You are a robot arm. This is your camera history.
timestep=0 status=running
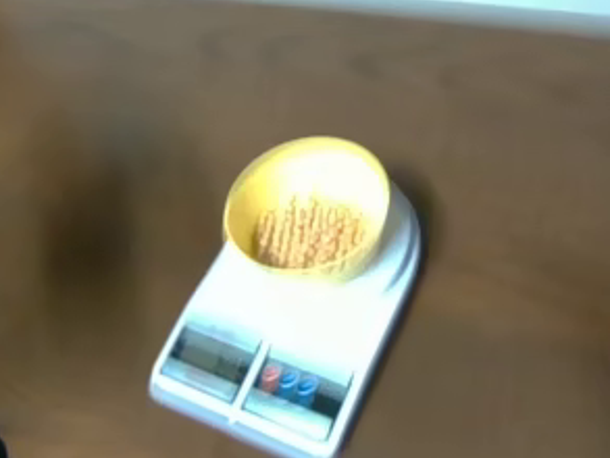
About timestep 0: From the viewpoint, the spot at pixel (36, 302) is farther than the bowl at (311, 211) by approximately 8 centimetres.
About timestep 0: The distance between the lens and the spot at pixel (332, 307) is 49 centimetres.
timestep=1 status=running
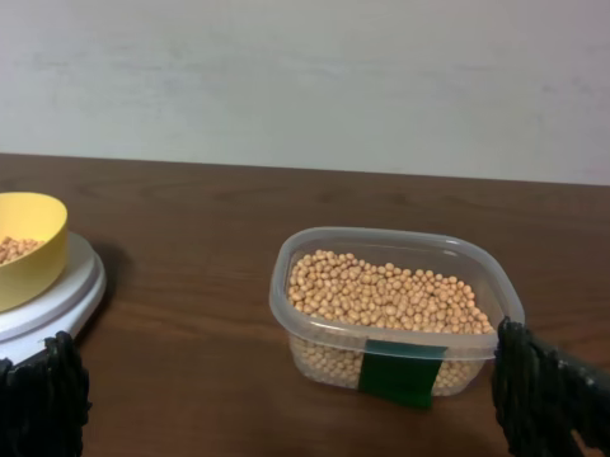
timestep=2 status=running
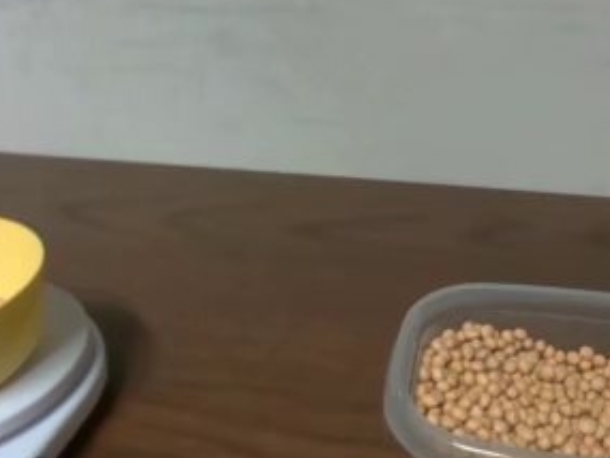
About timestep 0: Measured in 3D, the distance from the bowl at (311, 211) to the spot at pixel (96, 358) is 21 centimetres.
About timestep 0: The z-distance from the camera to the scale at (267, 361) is 48 centimetres.
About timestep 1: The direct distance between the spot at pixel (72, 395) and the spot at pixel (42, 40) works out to 62 centimetres.
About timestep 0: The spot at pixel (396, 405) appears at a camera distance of 46 centimetres.
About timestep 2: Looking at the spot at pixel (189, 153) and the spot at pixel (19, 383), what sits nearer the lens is the spot at pixel (19, 383).
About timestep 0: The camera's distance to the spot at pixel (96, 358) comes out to 54 centimetres.
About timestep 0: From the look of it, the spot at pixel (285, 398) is 47 centimetres from the camera.
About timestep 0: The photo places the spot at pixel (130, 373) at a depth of 53 centimetres.
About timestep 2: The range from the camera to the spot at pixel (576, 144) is 56 centimetres.
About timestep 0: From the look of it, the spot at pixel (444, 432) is 44 centimetres from the camera.
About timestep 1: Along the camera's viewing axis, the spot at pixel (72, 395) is 9 centimetres out.
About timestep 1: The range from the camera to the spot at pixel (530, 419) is 9 centimetres.
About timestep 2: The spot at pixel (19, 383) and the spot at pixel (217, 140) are 35 centimetres apart.
